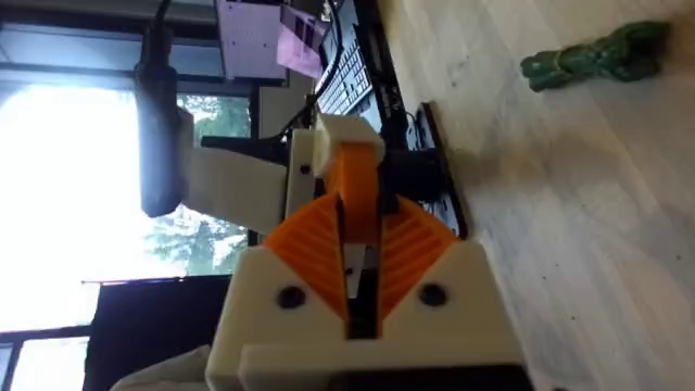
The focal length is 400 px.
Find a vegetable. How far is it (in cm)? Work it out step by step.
Pixel: (596, 57)
Edge pixels: (523, 74), (663, 45)
Size in pixels = √((663 - 523)² + (74 - 45)²) = 143 px
Actual size ≈ 9.1 cm
Distance = focal length · actual size / size in pixels = 400 · 9.1 / 143 = 25.5 cm
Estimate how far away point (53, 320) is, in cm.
238.7
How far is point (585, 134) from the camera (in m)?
0.282
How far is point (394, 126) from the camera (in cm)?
68.0
